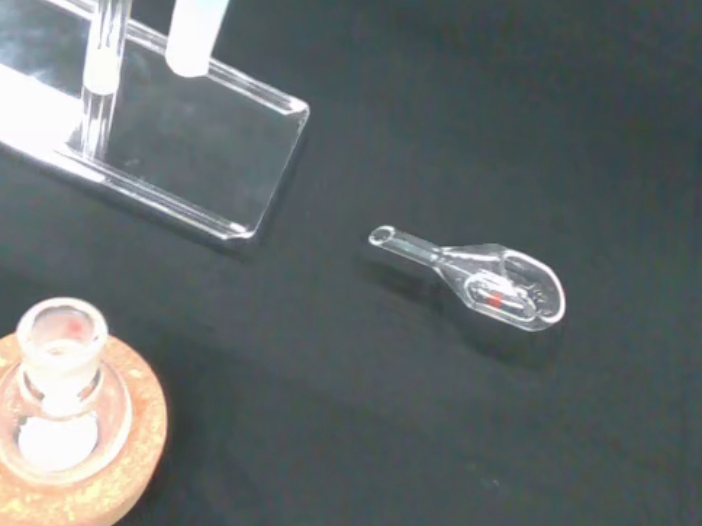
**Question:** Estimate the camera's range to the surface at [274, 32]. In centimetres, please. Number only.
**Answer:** 50.6

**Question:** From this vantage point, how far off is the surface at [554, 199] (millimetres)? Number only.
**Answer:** 516

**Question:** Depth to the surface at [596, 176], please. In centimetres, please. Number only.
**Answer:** 53.8

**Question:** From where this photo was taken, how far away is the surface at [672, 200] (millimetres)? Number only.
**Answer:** 550

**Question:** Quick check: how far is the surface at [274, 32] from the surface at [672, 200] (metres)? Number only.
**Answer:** 0.262

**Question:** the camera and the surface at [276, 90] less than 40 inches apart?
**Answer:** Yep.

